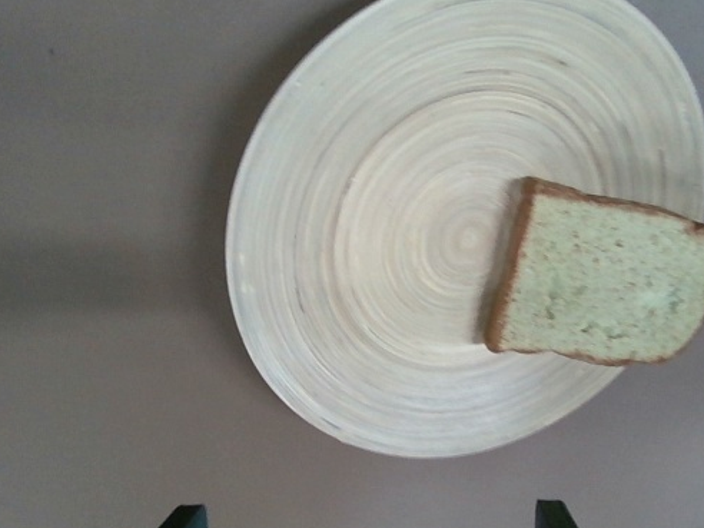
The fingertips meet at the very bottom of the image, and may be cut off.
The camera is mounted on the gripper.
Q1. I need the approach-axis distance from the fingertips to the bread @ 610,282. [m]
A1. 0.202 meters

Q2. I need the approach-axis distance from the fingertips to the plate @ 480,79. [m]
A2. 0.155 meters

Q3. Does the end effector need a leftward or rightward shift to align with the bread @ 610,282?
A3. right

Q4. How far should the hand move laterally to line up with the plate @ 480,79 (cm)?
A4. right: 4.9 centimeters

